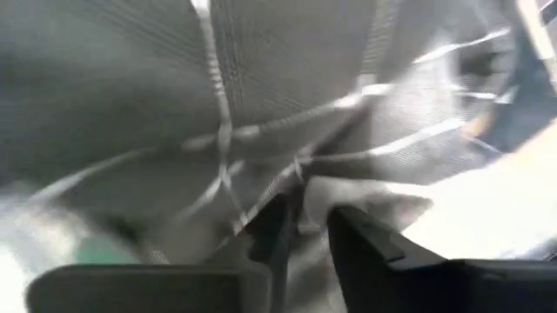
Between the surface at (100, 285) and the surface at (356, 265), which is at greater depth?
The surface at (356, 265).
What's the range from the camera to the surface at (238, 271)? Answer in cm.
3.6 cm.
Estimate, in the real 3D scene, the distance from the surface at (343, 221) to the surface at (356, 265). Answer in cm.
1.4 cm.
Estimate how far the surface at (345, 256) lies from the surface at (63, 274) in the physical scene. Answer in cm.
7.2 cm.
